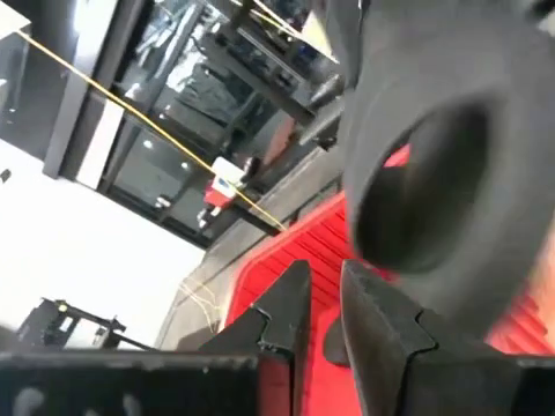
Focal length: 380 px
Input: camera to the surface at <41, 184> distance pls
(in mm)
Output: 4557
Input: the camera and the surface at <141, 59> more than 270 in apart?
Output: Nope.
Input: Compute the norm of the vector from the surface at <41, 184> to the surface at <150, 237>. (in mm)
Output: 1453
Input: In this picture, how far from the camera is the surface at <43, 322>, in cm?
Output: 276.9
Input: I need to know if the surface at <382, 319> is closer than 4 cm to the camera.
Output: Nope.
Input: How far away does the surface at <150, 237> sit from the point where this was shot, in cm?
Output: 525.0
